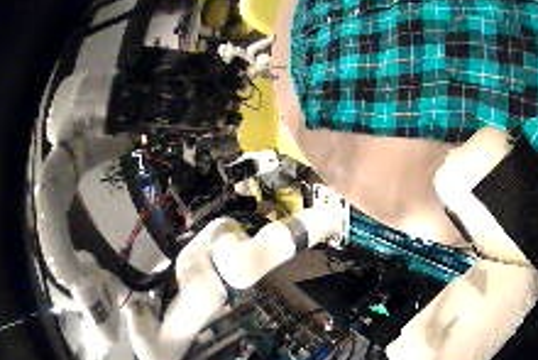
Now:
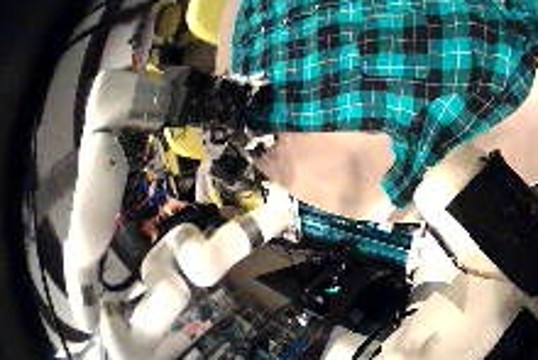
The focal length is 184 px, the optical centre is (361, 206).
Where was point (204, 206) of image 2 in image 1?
[242, 198]
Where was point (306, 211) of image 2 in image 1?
[359, 220]
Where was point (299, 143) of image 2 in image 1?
[365, 146]
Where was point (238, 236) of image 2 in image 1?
[282, 238]
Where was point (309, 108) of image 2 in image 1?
[383, 110]
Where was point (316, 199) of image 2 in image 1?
[374, 208]
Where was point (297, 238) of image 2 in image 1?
[342, 246]
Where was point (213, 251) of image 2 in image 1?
[254, 251]
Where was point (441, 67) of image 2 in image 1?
[537, 84]
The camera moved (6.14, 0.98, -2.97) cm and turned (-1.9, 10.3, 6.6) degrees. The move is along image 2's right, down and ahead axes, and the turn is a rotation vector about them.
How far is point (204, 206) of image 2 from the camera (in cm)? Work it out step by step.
Match in image 1: (242, 198)
Lens distortion: too large to triangulate
Depth by eye ≈ 119.1 cm
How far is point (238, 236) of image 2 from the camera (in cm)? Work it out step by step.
Match in image 1: (282, 238)
Lens distortion: too large to triangulate
Depth by eye ≈ 38.4 cm
